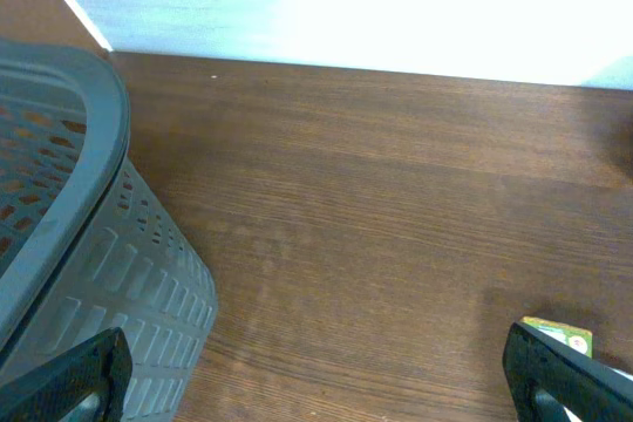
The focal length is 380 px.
Query: Report the distance the grey perforated basket located at (67, 247) lies ahead of the fingertips along the gripper's heading. Give it in cm. Reply in plain English.
Result: 5.5 centimeters in the pointing direction.
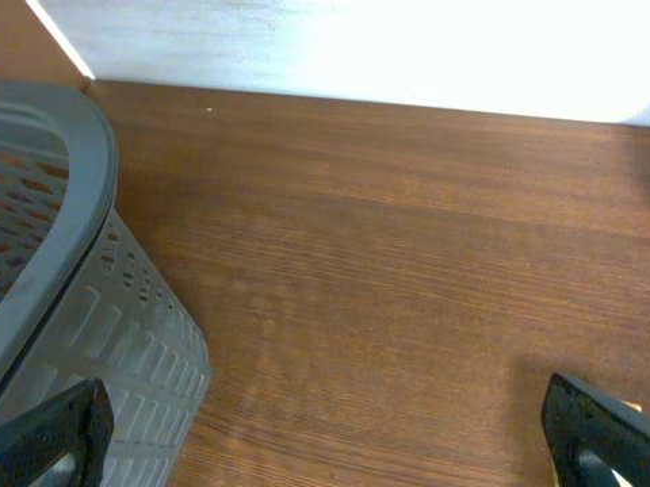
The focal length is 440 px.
Query: Report the distance the grey perforated basket located at (38, 306) lies ahead of the fingertips along the gripper's heading. Give it in cm. Reply in plain English.
Result: 5.3 centimeters in the pointing direction.
